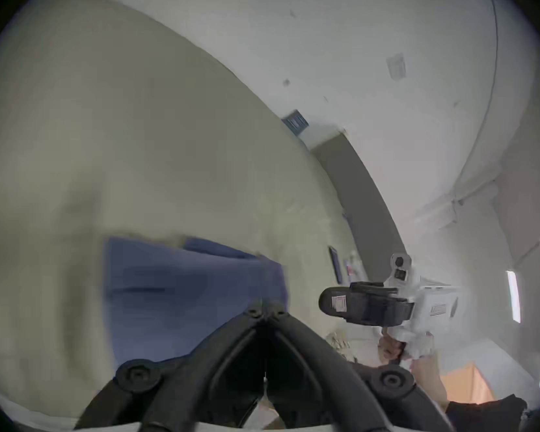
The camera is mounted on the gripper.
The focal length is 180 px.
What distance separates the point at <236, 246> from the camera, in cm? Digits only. 29.0
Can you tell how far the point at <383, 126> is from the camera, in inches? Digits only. 54.3
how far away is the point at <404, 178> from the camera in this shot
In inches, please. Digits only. 88.9
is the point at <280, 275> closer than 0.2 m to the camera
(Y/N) N
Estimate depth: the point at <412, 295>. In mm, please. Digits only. 175
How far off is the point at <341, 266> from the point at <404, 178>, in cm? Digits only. 242.3
